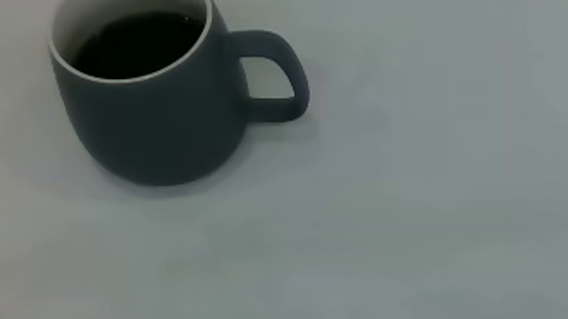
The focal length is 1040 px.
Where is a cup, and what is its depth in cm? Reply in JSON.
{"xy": [162, 128], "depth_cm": 54.4}
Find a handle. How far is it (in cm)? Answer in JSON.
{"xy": [250, 43], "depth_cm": 57.0}
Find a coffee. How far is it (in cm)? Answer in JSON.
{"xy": [138, 43], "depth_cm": 58.5}
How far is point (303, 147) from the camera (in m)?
0.59
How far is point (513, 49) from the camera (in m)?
0.63
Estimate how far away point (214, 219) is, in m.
0.57
